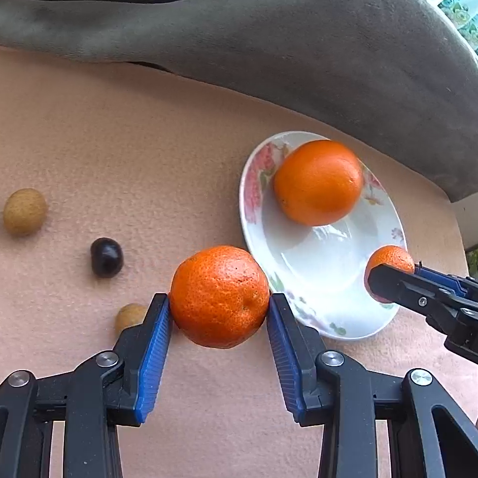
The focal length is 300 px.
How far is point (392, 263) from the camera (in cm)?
16.5
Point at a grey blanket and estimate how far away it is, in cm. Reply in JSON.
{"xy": [312, 26], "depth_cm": 18.0}
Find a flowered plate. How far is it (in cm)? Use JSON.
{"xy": [317, 266], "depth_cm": 23.6}
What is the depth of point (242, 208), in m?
0.20
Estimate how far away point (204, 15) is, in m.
0.18
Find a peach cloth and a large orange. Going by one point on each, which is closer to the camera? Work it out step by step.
Peach cloth: at (136, 154), depth: about 21.5 cm
Large orange: at (219, 295), depth: about 10.4 cm
Depths: 10.4 < 21.5
Closer: large orange
